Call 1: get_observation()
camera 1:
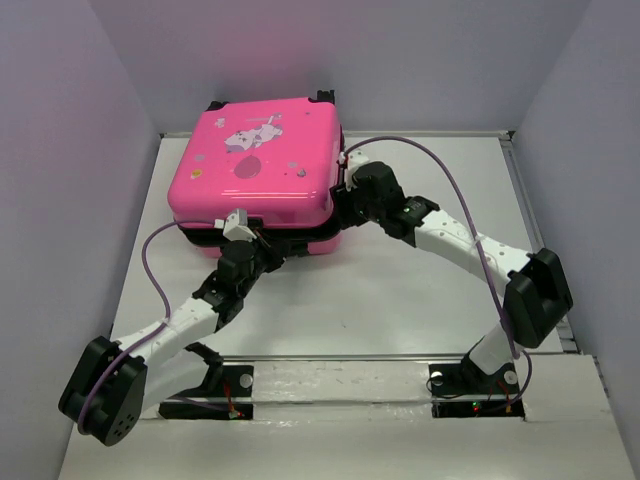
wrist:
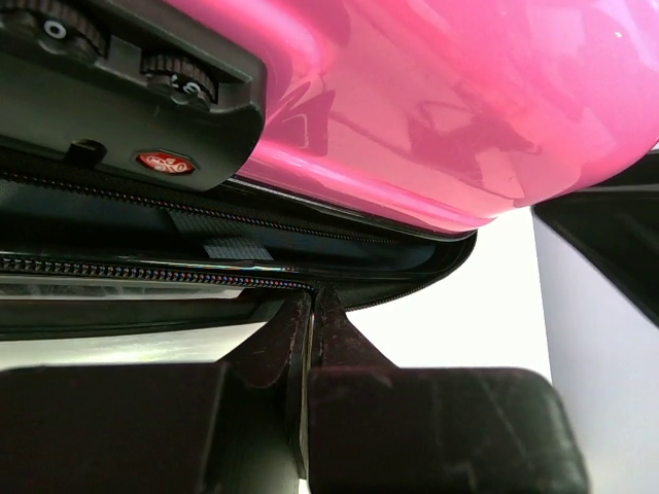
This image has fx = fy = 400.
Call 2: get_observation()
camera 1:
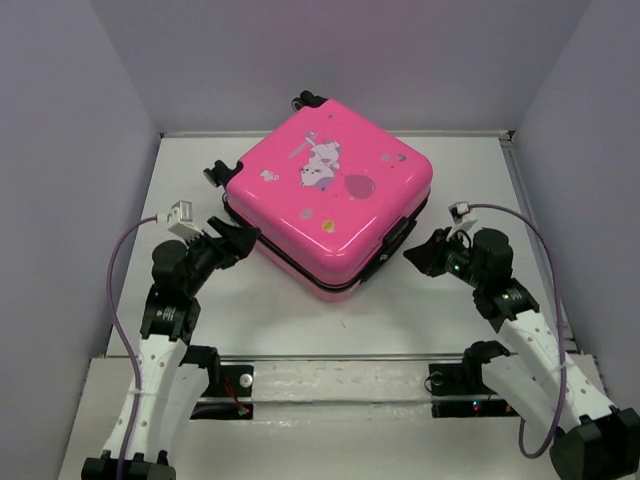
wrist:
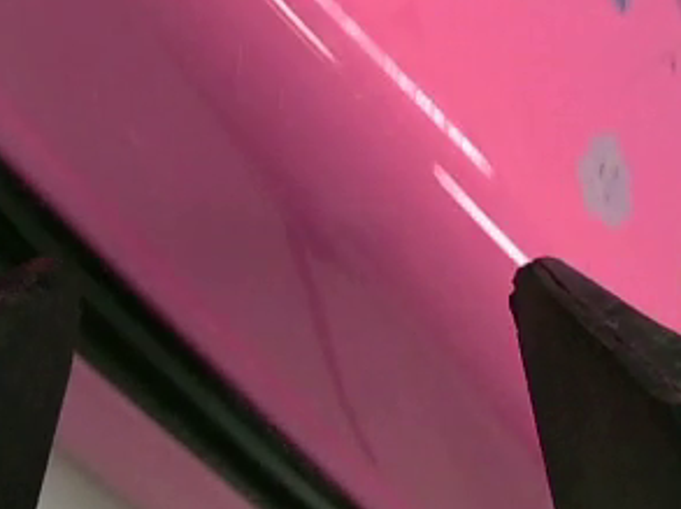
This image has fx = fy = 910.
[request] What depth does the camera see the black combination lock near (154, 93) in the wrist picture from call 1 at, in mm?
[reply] I'd estimate 62 millimeters.
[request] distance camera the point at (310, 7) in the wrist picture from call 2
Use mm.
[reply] Roughly 185 millimeters.
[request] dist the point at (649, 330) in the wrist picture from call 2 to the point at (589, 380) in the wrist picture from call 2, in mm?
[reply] I get 9 millimeters.
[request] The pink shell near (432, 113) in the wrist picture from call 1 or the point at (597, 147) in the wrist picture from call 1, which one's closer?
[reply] It's the pink shell near (432, 113) in the wrist picture from call 1.
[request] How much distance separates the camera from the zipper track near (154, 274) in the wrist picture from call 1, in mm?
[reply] Its depth is about 113 millimeters.
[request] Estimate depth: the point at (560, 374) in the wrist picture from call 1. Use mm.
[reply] It's roughly 707 millimeters from the lens.
